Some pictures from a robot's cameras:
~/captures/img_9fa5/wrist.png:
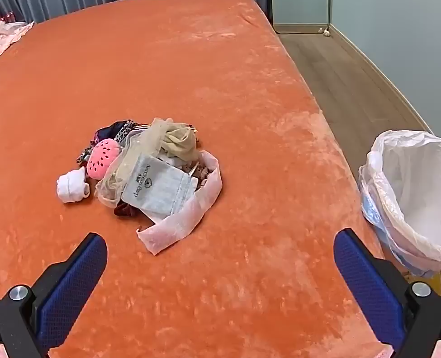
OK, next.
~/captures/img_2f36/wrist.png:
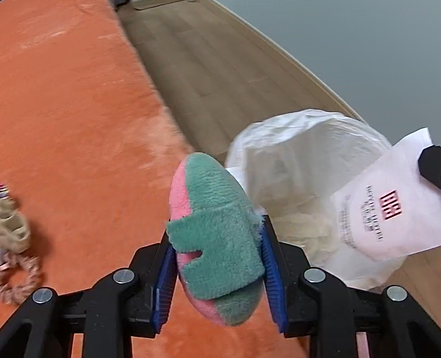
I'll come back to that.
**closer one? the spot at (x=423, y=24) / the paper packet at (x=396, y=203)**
the paper packet at (x=396, y=203)

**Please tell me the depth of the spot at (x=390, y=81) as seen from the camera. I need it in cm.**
82.2 centimeters

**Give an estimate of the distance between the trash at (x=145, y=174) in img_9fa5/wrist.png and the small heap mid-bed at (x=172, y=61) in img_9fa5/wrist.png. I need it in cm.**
46.7 centimeters

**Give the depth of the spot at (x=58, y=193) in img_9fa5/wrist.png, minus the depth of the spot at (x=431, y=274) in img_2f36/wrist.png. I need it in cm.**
-32.9 centimeters

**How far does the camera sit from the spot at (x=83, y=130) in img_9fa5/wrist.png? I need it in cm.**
56.0 centimeters

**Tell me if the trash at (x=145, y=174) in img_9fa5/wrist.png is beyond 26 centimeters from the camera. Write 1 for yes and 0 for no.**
1

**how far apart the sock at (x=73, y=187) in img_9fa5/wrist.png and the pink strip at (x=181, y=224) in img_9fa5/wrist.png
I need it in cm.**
19.7 centimeters

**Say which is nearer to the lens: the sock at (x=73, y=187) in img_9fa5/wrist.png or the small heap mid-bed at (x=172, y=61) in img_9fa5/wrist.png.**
the sock

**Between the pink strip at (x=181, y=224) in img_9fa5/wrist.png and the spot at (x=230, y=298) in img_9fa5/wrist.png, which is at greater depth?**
the pink strip at (x=181, y=224) in img_9fa5/wrist.png

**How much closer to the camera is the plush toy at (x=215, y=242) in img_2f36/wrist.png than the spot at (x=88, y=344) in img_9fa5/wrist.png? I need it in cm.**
18.9 centimeters

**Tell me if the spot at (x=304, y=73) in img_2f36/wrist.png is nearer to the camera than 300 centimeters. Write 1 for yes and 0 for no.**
1

